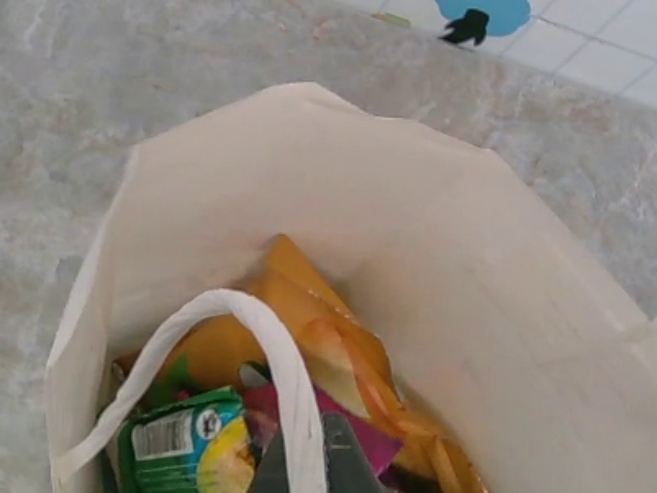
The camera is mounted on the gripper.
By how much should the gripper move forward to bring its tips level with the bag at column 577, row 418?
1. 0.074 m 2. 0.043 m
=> 1.
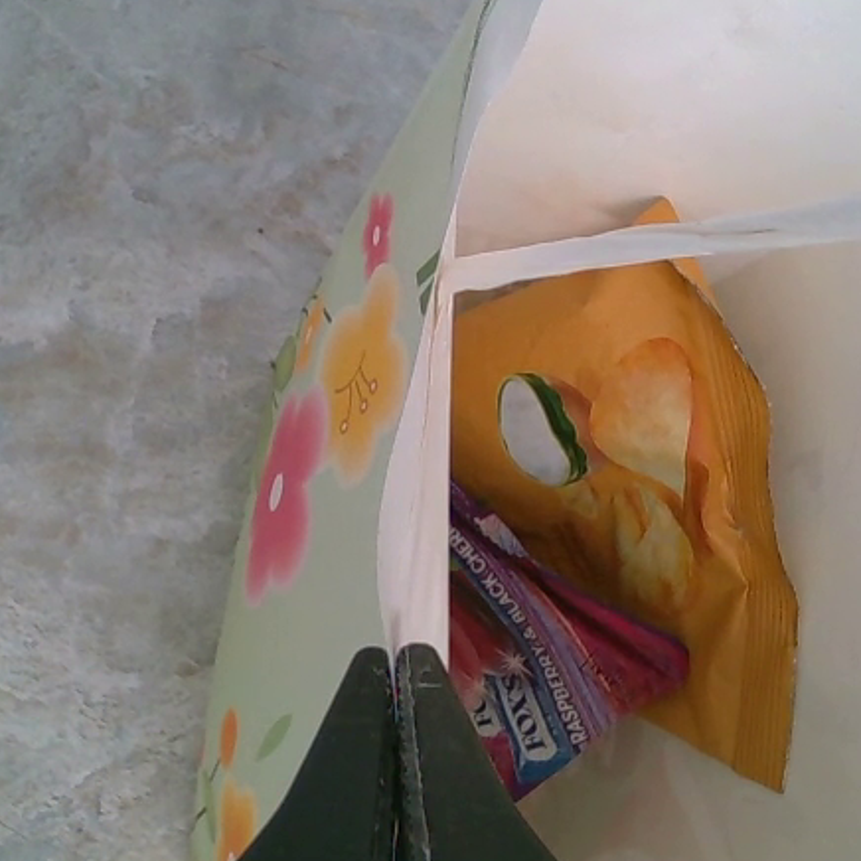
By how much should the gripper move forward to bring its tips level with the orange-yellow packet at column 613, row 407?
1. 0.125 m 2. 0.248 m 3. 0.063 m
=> 1.
